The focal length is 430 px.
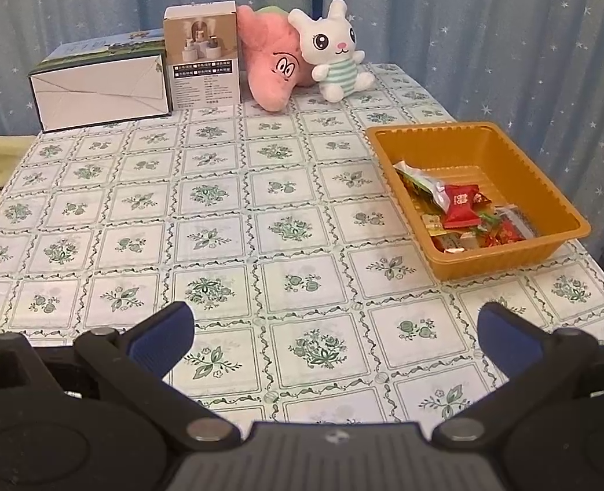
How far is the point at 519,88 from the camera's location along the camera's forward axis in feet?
3.22

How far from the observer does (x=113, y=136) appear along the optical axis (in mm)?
705

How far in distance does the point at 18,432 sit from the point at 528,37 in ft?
3.83

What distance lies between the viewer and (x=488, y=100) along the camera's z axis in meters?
1.03

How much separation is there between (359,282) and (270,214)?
15.4cm

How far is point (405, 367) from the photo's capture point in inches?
15.31

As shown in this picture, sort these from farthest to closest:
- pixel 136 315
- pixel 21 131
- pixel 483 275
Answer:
pixel 21 131 → pixel 483 275 → pixel 136 315

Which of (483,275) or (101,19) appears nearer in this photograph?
(483,275)

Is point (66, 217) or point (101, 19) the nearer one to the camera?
point (66, 217)

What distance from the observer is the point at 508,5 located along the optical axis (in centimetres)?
84.7

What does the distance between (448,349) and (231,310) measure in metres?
0.22

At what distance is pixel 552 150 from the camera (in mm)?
1158

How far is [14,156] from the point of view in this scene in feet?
3.59

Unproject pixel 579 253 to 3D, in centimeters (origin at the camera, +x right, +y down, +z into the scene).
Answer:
(35.9, 1.8, 48.1)

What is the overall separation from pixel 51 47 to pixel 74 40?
0.10 meters

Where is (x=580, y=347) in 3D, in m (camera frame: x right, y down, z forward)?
(0.060, 0.024, 0.079)

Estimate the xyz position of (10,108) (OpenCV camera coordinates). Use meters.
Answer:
(-0.974, -0.416, 1.138)

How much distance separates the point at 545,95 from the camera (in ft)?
3.36

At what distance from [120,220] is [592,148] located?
4.210ft

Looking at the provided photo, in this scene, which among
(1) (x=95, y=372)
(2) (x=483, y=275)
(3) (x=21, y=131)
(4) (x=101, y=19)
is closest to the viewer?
(1) (x=95, y=372)

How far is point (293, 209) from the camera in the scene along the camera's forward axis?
0.56 meters

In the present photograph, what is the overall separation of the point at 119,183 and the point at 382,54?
682 mm
